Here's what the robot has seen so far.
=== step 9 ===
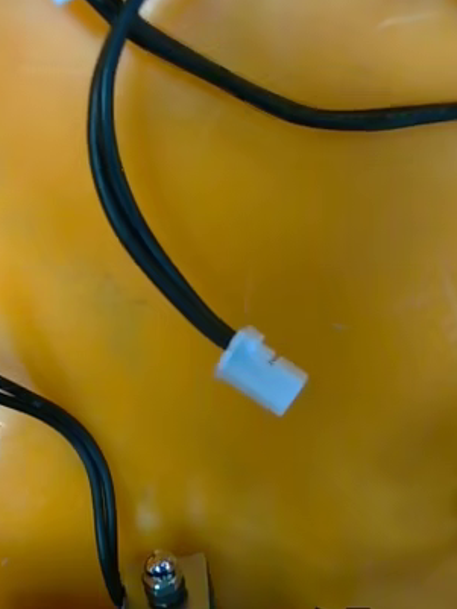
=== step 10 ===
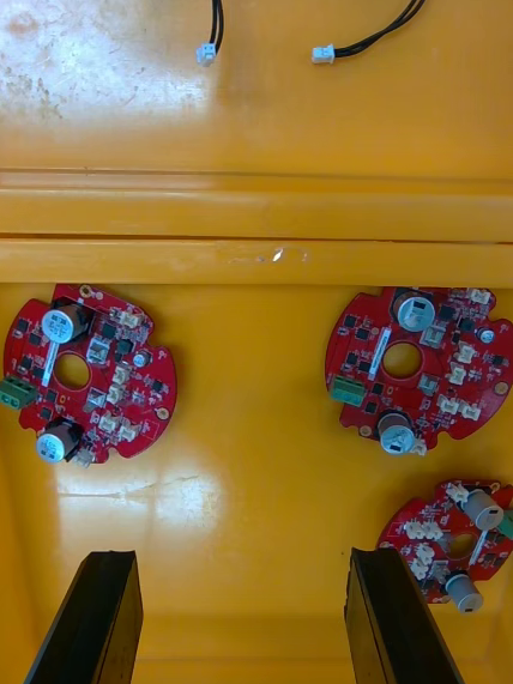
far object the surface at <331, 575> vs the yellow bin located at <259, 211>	the surface at <331, 575>
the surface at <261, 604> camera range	11.7 inches
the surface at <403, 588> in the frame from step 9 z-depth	3.9 inches
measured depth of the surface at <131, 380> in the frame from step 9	3.3 inches
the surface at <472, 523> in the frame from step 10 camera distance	10.5 inches
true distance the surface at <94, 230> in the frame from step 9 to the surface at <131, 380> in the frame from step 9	0.9 inches
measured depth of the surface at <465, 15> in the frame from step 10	7.6 inches
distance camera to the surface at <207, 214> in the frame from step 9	3.1 inches
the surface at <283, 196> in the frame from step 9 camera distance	3.1 inches
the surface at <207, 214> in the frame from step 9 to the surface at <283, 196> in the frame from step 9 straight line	0.4 inches
